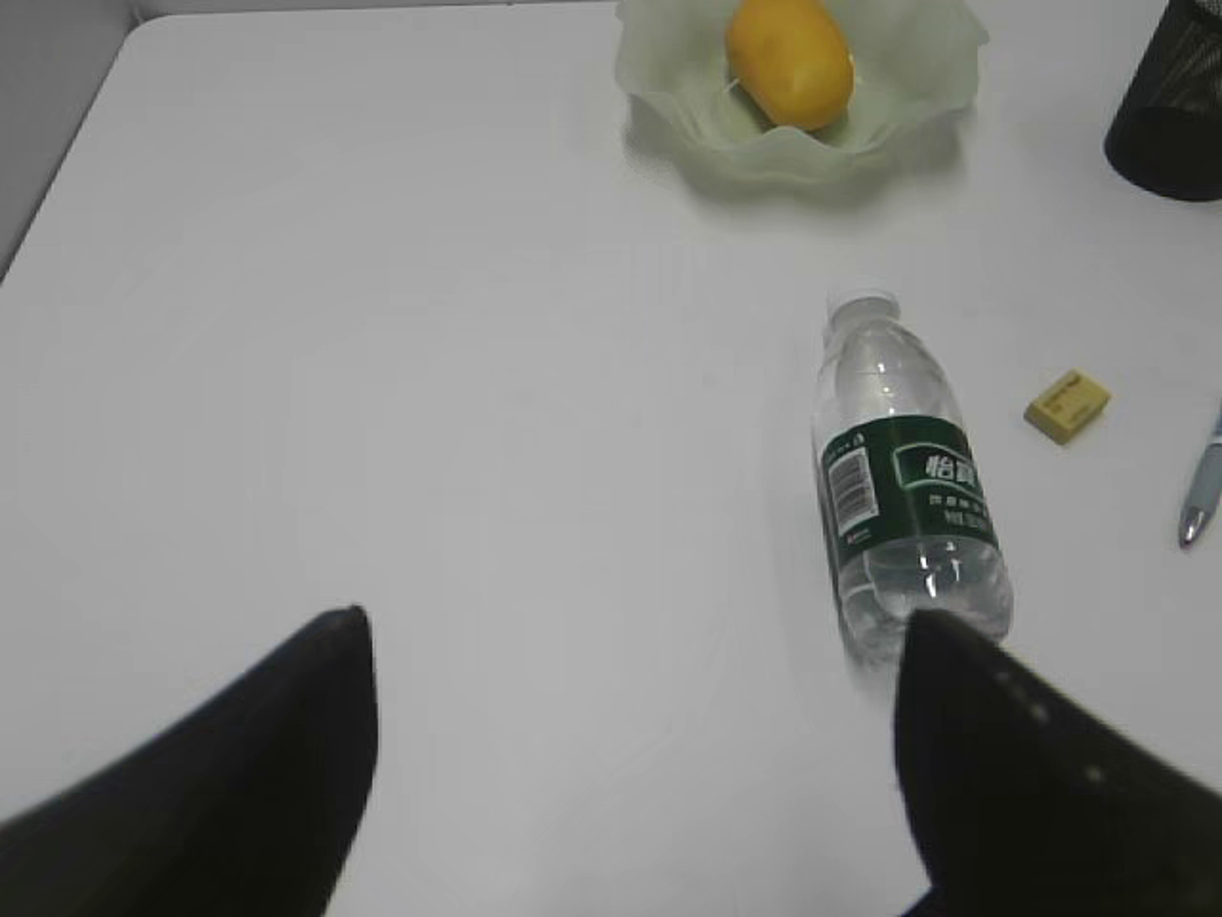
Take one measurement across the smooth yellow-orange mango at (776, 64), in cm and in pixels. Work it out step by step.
True size ≈ 7.0 cm
Endpoints: (732, 64), (852, 64)
Size in the image = 852 - 732 = 120 px
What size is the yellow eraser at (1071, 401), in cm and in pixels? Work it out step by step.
True size ≈ 3.4 cm
Endpoints: (1041, 430), (1093, 382)
Size in the image = √((1093 - 1041)² + (430 - 382)²) = 71 px
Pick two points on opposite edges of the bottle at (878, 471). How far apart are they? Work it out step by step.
True size ≈ 5.8 cm
Endpoints: (820, 485), (969, 451)
Size in the image = √((969 - 820)² + (485 - 451)²) = 153 px
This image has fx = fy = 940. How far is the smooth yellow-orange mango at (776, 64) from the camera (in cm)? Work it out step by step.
Depth = focal length × true size / size in the image = 940 × 7.0 / 120 = 54.8 cm
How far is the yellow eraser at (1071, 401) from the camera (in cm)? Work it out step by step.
Depth = focal length × true size / size in the image = 940 × 3.4 / 71 = 45.0 cm
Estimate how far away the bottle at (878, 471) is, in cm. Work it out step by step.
Depth = focal length × true size / size in the image = 940 × 5.8 / 153 = 35.6 cm
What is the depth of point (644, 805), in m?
0.34
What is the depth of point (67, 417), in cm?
44.4
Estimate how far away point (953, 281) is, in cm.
49.3
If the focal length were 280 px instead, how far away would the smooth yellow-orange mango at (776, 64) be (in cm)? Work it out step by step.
Depth = focal length × true size / size in the image = 280 × 7.0 / 120 = 16.3 cm
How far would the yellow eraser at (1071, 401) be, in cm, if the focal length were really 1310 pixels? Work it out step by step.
Depth = focal length × true size / size in the image = 1310 × 3.4 / 71 = 62.7 cm
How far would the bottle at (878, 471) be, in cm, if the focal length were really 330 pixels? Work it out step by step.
Depth = focal length × true size / size in the image = 330 × 5.8 / 153 = 12.5 cm
